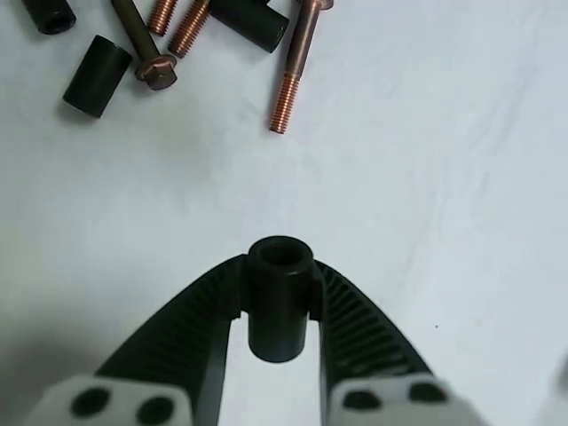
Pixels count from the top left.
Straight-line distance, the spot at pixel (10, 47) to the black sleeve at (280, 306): eighteen centimetres.
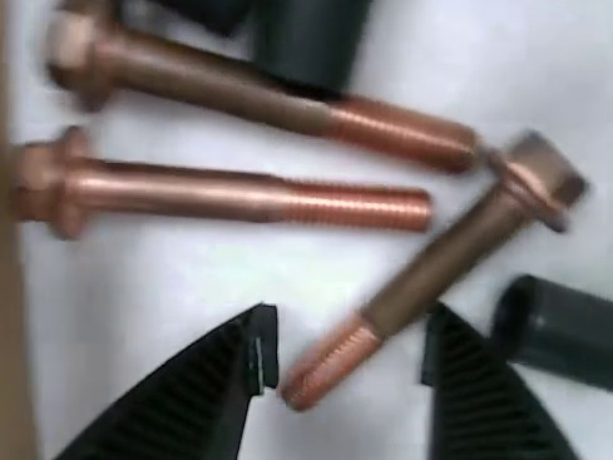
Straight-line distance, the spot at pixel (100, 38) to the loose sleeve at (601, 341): eleven centimetres.
